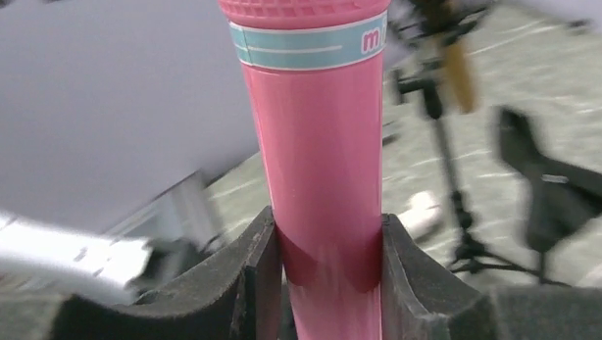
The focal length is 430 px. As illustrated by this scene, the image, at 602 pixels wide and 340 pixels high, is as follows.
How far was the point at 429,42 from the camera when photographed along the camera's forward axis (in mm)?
307

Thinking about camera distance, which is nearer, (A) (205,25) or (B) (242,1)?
(B) (242,1)

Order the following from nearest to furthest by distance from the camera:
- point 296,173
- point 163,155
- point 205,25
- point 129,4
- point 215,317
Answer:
point 215,317 → point 296,173 → point 129,4 → point 205,25 → point 163,155

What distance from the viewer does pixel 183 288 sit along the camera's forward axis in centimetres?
8.3

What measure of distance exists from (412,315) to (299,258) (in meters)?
0.060

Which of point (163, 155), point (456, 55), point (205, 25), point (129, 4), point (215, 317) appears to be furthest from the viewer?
point (163, 155)

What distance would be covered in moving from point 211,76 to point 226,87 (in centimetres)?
3.3

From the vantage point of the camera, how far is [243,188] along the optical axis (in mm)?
761

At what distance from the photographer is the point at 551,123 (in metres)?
0.582

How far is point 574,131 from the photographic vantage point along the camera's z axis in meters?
0.558

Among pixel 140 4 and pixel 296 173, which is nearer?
pixel 296 173

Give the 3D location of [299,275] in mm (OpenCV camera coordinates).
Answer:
(0, 31, 125)

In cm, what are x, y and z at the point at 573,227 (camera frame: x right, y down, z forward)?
(13.2, 2.8, 19.3)

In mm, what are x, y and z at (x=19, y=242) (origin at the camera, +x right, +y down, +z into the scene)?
(-307, 79, 502)

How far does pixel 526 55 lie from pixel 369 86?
0.721m

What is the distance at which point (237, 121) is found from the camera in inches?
31.16

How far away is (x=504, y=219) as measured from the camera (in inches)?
20.60

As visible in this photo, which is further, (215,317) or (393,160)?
(393,160)

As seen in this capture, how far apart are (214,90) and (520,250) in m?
0.534

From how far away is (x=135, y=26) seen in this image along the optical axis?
0.634m

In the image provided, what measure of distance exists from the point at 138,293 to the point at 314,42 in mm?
478

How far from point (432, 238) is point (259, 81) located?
504 millimetres

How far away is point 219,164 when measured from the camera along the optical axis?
0.833m
